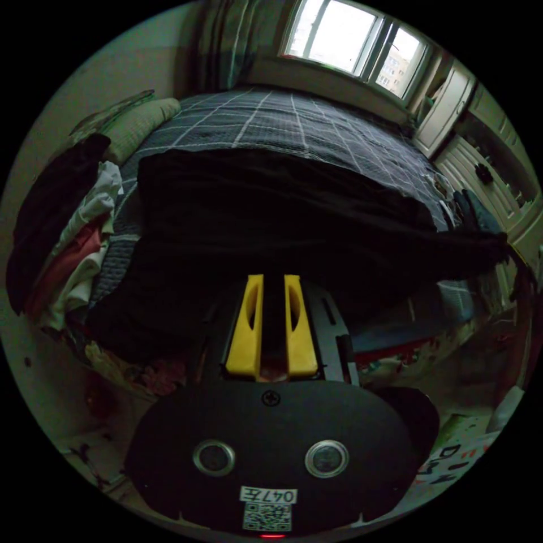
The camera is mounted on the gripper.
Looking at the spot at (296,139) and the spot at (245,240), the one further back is the spot at (296,139).
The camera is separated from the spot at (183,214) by 0.179 m.
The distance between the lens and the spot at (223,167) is 0.225 m.
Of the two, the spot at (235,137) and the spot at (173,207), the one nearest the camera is the spot at (173,207).
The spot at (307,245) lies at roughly 0.214 m from the camera.
